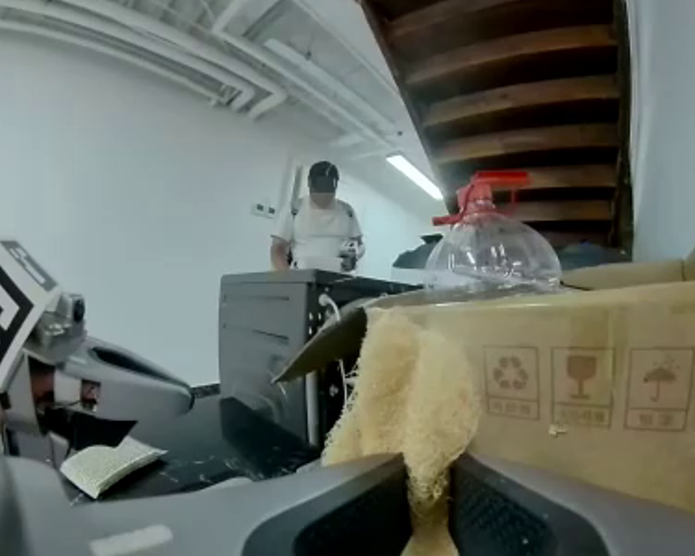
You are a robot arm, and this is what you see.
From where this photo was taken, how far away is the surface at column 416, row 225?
Approx. 148.9 inches.

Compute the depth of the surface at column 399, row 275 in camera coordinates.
Approx. 54.7 inches.

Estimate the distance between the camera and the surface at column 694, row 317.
Approx. 3.7 inches.

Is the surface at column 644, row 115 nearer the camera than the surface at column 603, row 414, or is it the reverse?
The surface at column 603, row 414.

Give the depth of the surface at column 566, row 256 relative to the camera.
Approx. 37.1 inches.

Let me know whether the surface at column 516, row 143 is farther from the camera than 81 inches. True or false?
False.

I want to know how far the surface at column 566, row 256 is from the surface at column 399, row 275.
Approx. 31.1 inches.

